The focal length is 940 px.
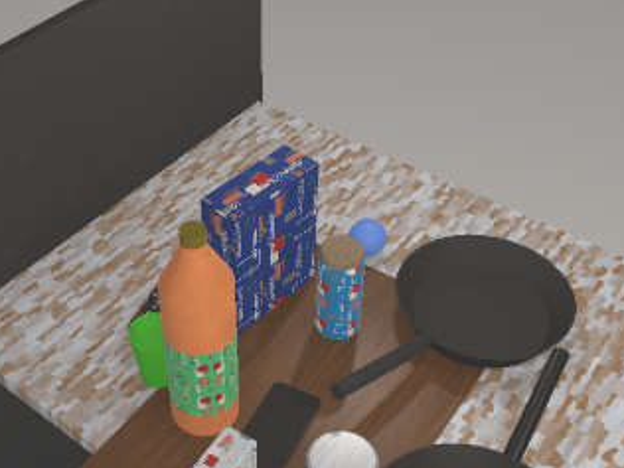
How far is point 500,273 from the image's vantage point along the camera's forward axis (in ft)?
4.65

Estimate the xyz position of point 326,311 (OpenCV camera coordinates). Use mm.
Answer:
(18, 103, 1274)

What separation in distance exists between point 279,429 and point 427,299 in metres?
0.32

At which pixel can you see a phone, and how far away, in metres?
(279,427), 1.189 metres

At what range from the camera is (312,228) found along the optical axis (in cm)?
133.0

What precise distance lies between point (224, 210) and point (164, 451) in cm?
31.1

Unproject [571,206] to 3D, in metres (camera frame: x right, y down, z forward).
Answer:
(0.691, -0.075, 2.634)

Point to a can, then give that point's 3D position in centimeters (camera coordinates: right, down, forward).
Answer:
(342, 467), at (3.4, 27.4, 111.9)

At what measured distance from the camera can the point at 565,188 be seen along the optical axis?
2.69 metres

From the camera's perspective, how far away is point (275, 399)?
4.005 ft

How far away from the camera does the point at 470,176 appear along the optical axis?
2719 mm

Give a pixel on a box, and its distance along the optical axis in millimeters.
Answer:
(265, 230), 1235 millimeters

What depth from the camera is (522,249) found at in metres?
1.40

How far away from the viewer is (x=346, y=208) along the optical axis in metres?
1.52

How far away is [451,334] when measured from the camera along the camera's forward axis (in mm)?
1323

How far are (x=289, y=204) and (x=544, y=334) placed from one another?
0.39 meters
